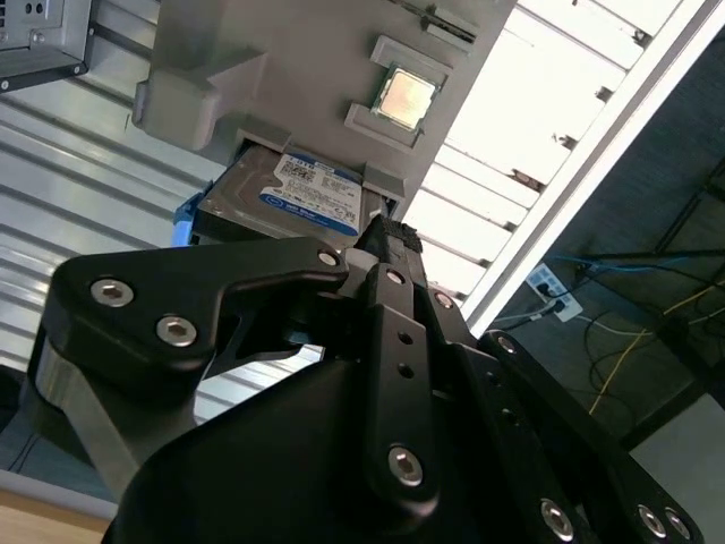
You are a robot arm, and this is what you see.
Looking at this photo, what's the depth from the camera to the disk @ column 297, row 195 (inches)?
10.6 in
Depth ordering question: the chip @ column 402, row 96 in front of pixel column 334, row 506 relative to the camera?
no
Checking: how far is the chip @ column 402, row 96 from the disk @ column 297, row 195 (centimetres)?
11.1 cm
